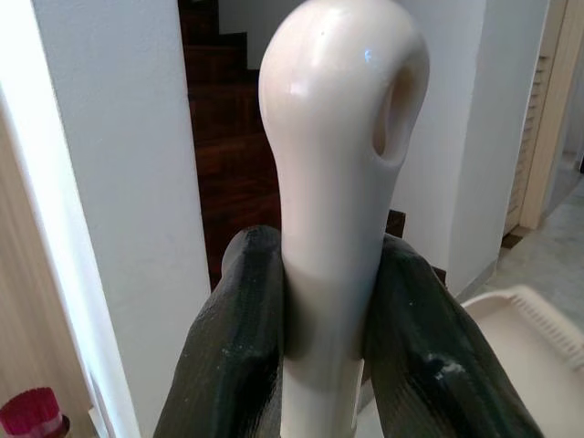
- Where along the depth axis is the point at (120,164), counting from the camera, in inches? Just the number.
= 16.3
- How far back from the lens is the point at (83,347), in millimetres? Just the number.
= 769
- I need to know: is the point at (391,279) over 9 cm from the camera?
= no
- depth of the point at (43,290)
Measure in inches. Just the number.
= 32.4
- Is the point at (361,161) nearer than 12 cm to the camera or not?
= yes
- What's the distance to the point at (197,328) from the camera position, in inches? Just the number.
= 2.4
